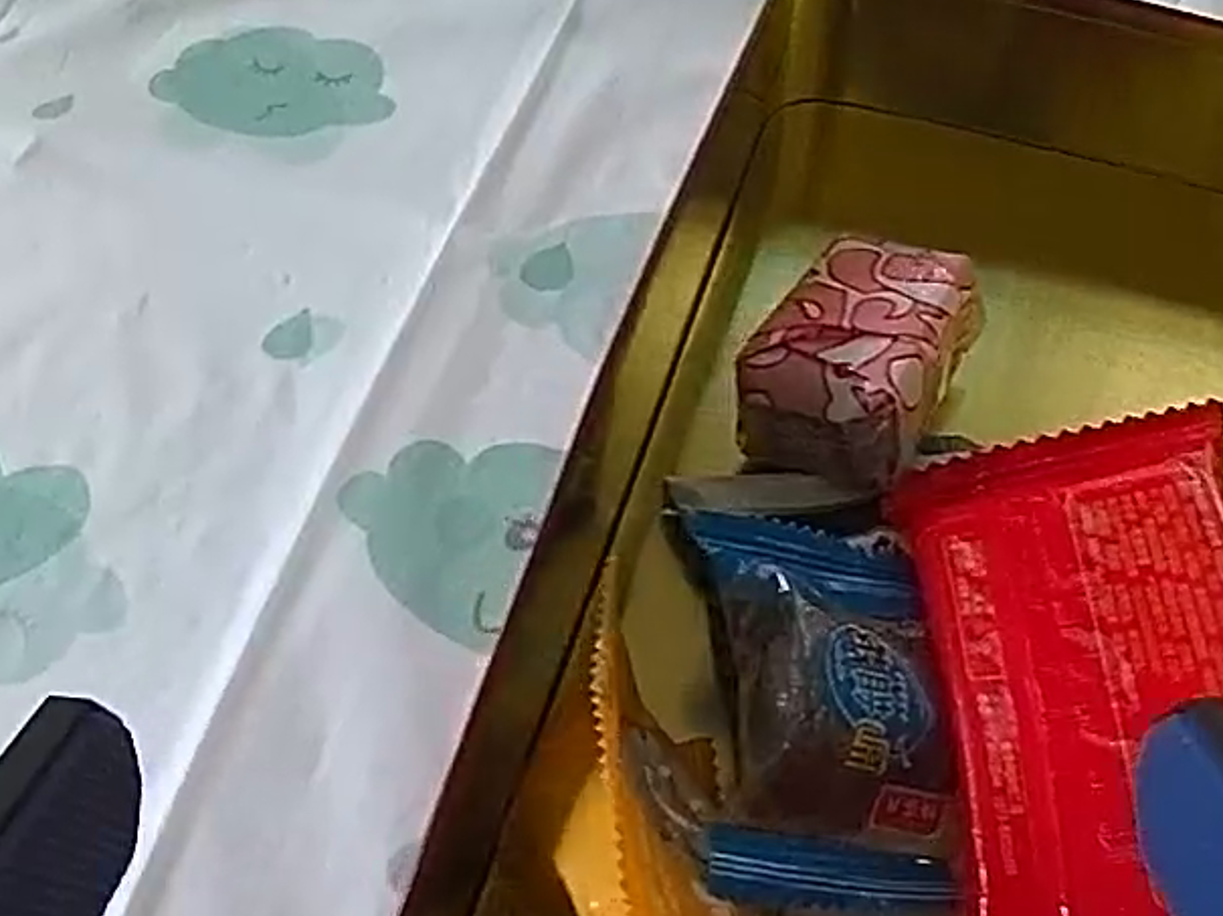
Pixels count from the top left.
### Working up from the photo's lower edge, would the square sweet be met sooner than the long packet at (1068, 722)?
no

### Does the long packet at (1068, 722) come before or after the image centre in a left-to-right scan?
after

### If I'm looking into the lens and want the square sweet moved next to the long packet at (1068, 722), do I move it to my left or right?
left

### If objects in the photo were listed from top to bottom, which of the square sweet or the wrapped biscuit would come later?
the wrapped biscuit

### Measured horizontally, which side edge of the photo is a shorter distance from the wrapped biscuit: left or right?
right

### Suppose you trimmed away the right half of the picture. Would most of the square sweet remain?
no

